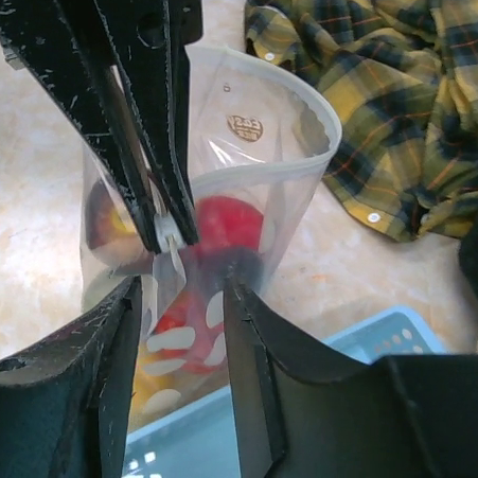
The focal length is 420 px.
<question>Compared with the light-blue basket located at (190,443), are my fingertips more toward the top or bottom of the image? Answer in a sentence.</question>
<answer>The fingertips are nearer the top of the image than the light-blue basket located at (190,443).</answer>
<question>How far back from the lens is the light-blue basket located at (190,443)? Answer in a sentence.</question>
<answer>It's roughly 34cm from the lens.</answer>
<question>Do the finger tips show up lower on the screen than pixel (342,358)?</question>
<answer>No.</answer>
